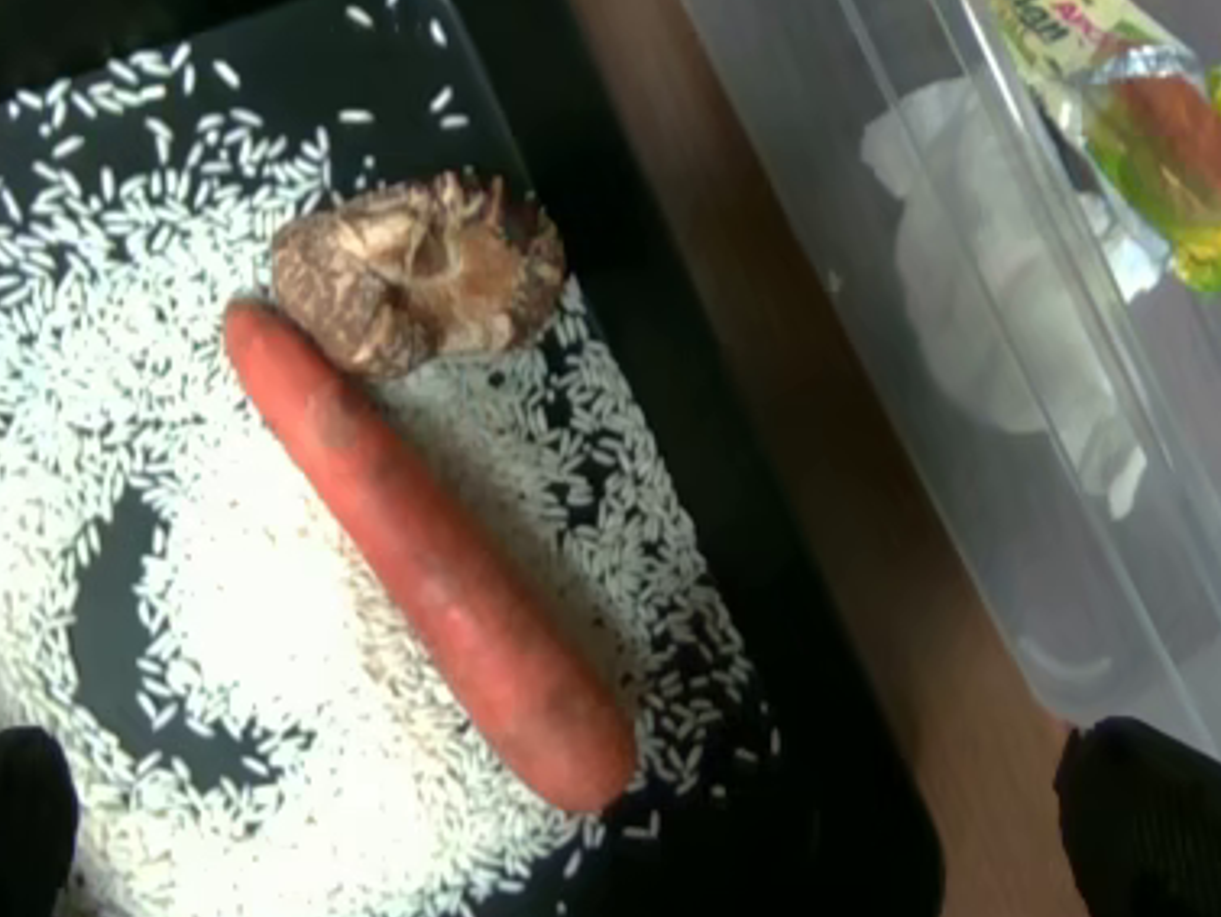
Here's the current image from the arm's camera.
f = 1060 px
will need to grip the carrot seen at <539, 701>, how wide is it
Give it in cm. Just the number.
2.3
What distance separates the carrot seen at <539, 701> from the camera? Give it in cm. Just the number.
22.3
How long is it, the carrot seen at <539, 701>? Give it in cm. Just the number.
13.5
